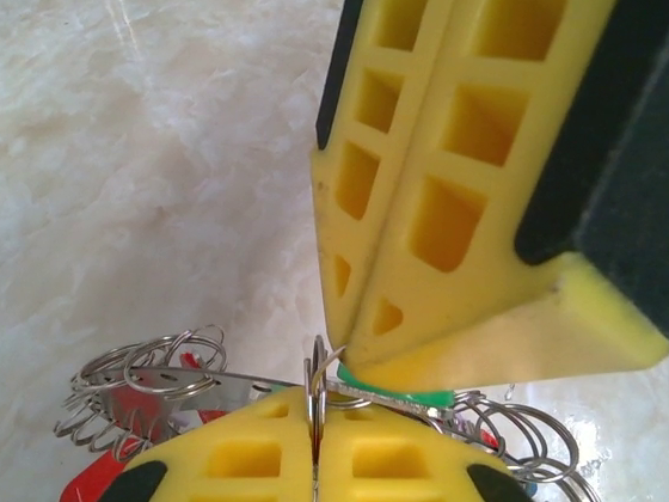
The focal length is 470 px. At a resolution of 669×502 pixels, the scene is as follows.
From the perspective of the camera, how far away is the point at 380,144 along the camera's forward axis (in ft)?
0.212

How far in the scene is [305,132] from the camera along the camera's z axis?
1.107ft

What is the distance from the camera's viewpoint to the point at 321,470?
6.4cm

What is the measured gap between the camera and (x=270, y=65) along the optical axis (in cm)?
38.0

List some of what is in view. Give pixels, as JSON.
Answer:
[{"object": "green-tagged key", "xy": [434, 398]}, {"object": "keyring", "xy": [178, 375]}]

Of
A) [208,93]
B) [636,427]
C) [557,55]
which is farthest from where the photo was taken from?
[208,93]

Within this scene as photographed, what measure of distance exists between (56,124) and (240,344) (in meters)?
0.230

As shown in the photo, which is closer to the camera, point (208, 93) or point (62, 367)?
point (62, 367)

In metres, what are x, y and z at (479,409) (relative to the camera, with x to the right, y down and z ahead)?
(0.070, 0.076, 0.231)

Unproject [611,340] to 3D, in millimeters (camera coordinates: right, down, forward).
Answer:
(30, 10, 53)

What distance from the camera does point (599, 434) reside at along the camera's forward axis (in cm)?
22.9

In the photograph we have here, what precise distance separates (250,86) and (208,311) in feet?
0.640

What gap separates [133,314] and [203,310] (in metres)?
0.039

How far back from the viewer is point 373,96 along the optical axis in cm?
7.0

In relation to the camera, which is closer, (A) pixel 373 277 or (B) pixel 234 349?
(A) pixel 373 277

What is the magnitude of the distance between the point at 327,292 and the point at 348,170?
0.019 m

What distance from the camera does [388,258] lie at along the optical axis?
6.2cm

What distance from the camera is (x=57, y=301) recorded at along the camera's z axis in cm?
25.7
